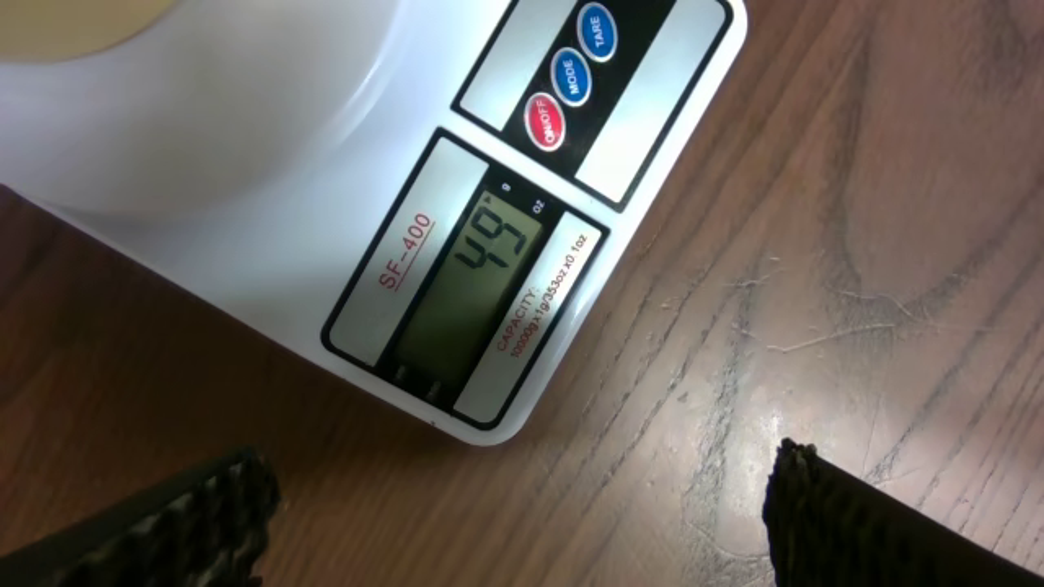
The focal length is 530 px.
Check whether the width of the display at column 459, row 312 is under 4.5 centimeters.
Yes
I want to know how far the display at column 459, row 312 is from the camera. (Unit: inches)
5.9 inches
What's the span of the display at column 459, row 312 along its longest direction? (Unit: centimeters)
5.3 centimeters
